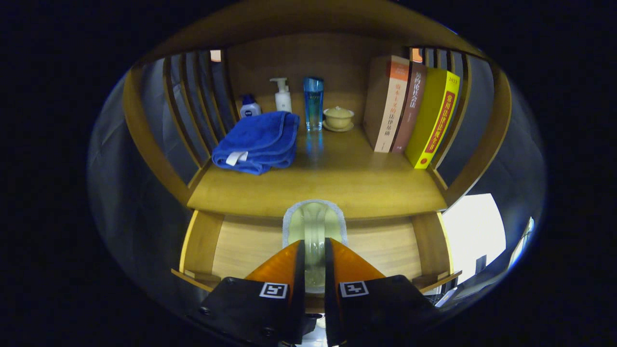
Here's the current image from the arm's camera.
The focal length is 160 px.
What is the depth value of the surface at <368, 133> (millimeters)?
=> 415
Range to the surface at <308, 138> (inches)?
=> 16
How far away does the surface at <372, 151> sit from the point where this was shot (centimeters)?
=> 37
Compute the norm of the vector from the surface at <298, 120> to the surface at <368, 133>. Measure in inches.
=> 8
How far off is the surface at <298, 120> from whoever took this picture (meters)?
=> 0.35
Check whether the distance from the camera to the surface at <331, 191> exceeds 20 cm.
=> yes
